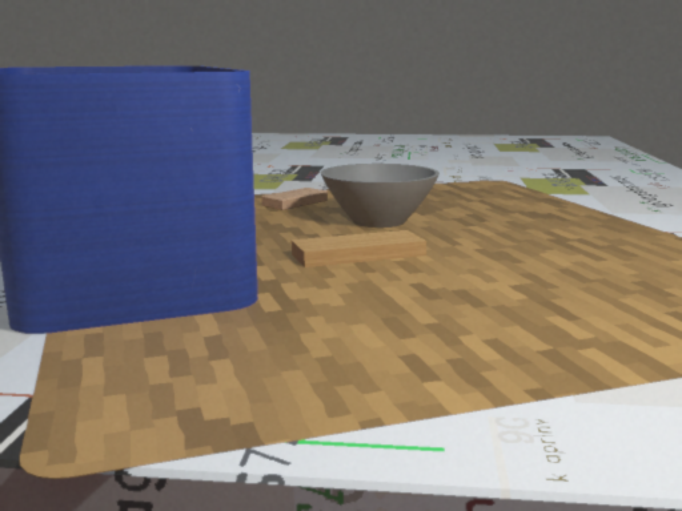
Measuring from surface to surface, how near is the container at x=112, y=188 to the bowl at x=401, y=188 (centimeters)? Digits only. 8.7
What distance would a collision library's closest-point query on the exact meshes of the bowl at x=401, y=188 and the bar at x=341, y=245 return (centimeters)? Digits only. 3.4
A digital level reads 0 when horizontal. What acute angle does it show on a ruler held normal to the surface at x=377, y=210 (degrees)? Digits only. 36
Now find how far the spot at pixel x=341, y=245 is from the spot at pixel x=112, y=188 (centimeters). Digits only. 16.6
